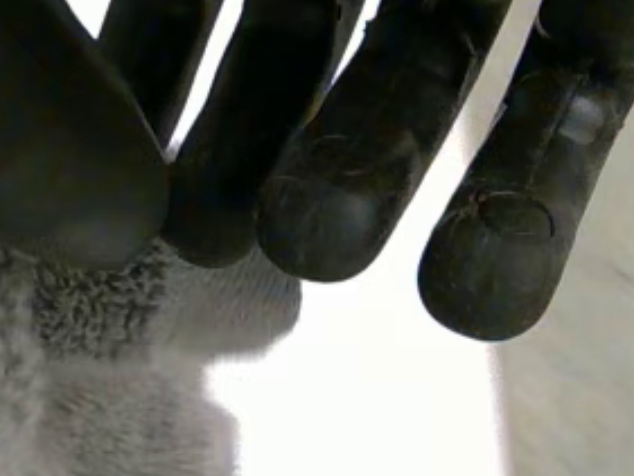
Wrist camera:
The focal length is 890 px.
Input: Pixel (x=470, y=450) is how far from the camera? No need to be exact.
Output: Approx. 666 mm.
Input: Pixel (x=542, y=375) — depth? No need to be exact.
Output: Approx. 689 mm.
Input: Estimate the true distance between pixel (x=470, y=450) and pixel (x=423, y=362). No need to be exact.
Output: Approx. 81 mm.
Input: Give me the depth of pixel (x=423, y=362). No need to be exact.
Output: Approx. 647 mm.
Input: Which one is farther, camera-wise: pixel (x=364, y=404) or pixel (x=590, y=321)?
Output: Pixel (x=590, y=321).
Input: depth from camera for pixel (x=571, y=391)
No need to be exact.
Output: Approx. 676 mm.
